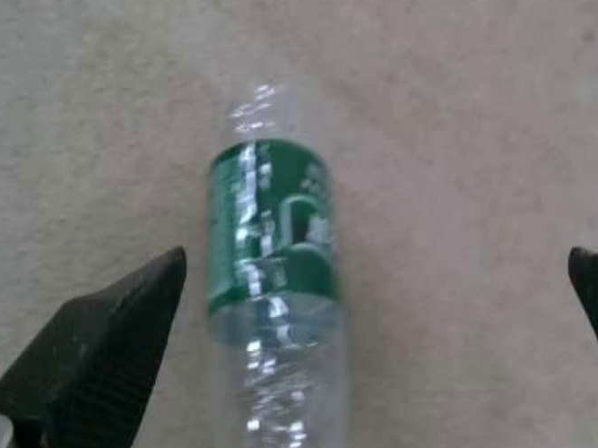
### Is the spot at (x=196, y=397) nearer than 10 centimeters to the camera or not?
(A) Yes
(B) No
B

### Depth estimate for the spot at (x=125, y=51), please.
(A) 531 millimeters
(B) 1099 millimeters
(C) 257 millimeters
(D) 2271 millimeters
C

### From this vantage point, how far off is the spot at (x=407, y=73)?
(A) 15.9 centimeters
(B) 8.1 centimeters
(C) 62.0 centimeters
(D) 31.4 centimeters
D

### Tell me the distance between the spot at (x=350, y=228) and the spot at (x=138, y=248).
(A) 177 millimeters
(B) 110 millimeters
B

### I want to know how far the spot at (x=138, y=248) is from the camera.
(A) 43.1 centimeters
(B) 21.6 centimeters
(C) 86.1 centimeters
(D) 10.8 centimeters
B

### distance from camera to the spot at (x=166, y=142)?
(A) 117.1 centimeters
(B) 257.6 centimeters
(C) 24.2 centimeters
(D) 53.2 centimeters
C

